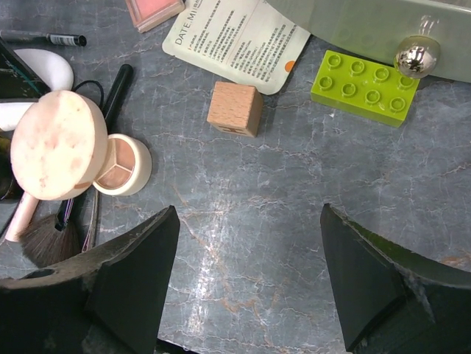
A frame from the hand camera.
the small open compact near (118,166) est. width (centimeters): 3.7
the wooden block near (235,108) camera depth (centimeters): 21.7
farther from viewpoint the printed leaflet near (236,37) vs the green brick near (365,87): printed leaflet
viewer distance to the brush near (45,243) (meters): 0.265
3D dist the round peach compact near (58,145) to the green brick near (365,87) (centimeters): 23.4
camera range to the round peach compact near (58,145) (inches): 9.8
